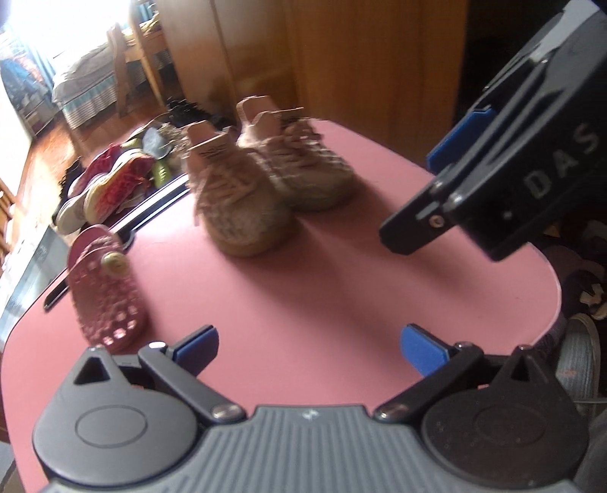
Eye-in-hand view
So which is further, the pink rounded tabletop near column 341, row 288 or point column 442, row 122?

point column 442, row 122

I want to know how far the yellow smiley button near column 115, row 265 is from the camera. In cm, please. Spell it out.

nineteen centimetres

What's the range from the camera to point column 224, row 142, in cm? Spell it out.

twenty-one centimetres

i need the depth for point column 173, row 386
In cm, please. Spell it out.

seven centimetres

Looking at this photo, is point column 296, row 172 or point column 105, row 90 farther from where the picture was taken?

point column 105, row 90

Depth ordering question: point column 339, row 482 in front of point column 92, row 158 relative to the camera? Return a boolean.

true

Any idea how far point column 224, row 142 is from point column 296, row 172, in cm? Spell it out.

seven centimetres

